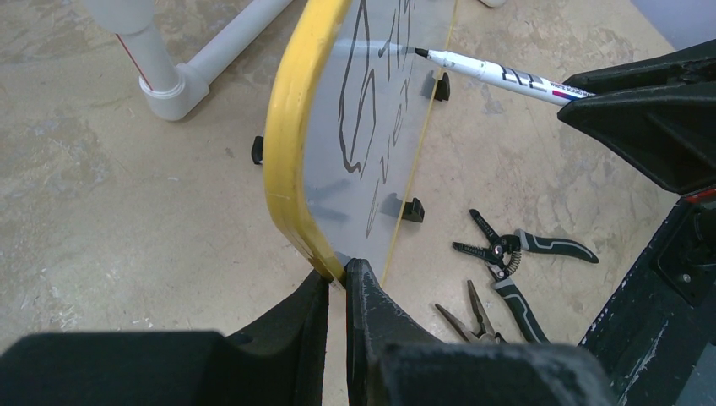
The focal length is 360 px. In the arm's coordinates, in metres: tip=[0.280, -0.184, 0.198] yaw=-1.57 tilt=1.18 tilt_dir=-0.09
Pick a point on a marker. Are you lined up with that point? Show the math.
Marker: at (530, 85)
Where the gripper would land if lowered straight down: (308, 300)
Error right in the picture ≈ 0.091 m
Error up in the picture ≈ 0.092 m
Picture right, in the arm's axes = (cos(yaw), sin(yaw)) = (cos(-1.57), sin(-1.57)) = (0.001, -1.000)
Picture up, in the arm's axes = (-sin(yaw), cos(yaw)) = (1.000, 0.001)
Move = error right × picture right + error up × picture up = 0.091 × (0.001, -1.000) + 0.092 × (1.000, 0.001) = (0.092, -0.091) m
Goal = tip + move = (0.280, -0.184) + (0.092, -0.091) = (0.372, -0.275) m
Length of the move = √(0.092² + (-0.091)²) = 0.129 m
Lined up (within 0.02 m)? 0.129 ≥ 0.02, so no
